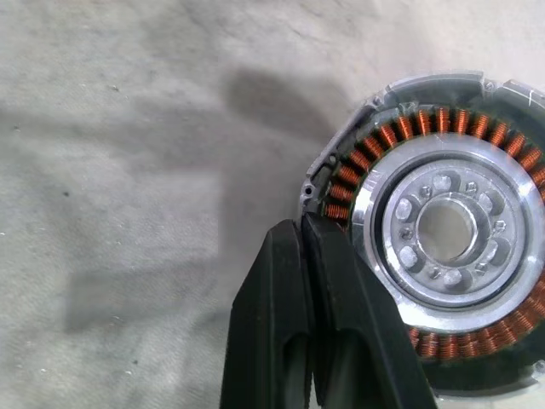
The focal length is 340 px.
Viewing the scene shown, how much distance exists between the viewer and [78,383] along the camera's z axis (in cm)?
9.0

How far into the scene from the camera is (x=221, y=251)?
11.0cm

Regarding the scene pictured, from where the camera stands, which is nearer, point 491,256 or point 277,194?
point 491,256

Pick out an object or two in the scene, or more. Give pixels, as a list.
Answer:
- motor housing (443,231)

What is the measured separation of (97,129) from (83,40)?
1.16 inches

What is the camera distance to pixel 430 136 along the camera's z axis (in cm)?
10.1

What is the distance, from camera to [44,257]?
0.09 metres

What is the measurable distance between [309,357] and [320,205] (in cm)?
5.2

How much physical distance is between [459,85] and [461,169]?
2.6 cm

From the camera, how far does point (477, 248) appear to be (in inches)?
3.90

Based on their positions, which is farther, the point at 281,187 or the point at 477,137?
the point at 281,187

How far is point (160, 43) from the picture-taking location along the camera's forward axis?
115 mm

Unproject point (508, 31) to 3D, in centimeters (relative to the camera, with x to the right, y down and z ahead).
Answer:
(15.6, -11.3, 21.7)

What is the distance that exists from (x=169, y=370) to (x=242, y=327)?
5.2 cm

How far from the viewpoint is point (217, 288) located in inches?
4.23

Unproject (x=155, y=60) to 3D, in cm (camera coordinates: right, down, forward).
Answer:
(-3.8, -4.9, 11.4)

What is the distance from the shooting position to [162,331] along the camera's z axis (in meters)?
0.10
